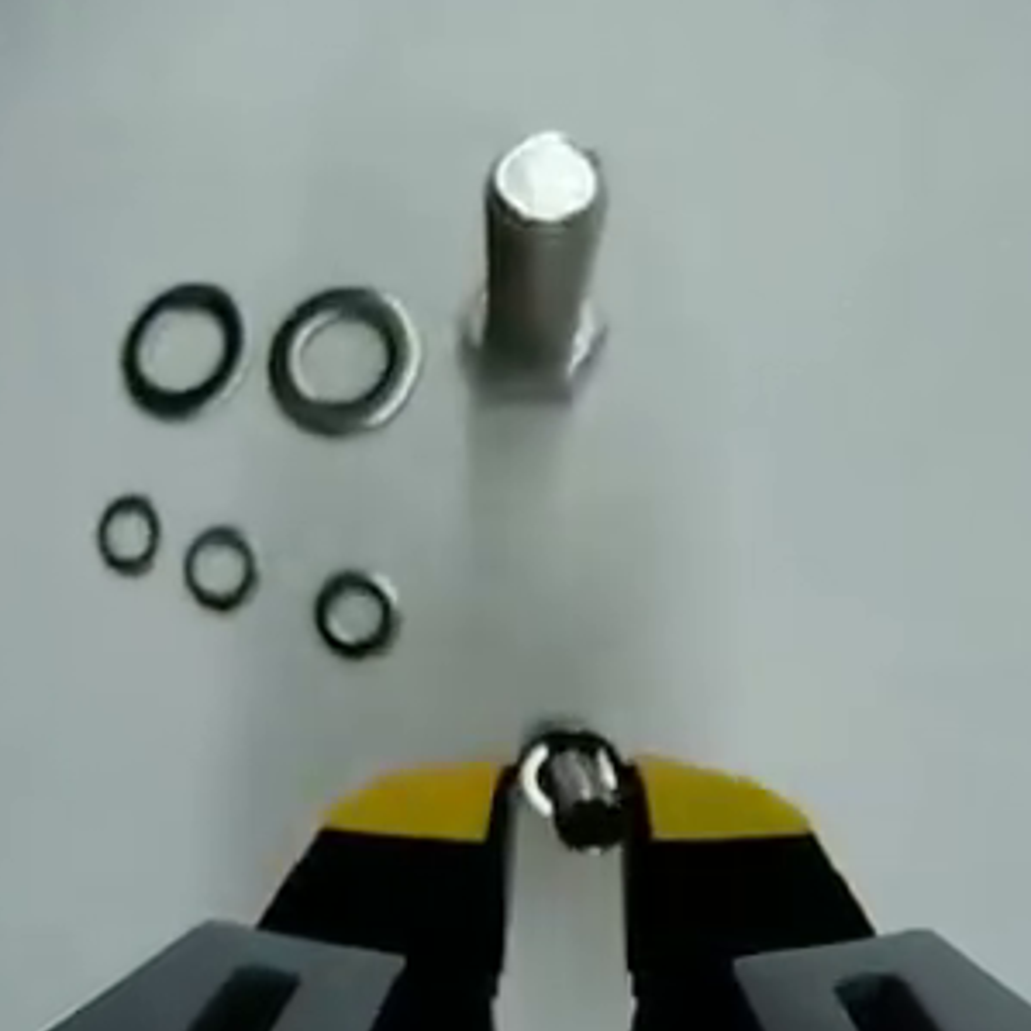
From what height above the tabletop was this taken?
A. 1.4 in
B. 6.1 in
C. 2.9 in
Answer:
B
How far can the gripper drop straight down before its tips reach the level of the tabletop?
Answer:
0.7 in.
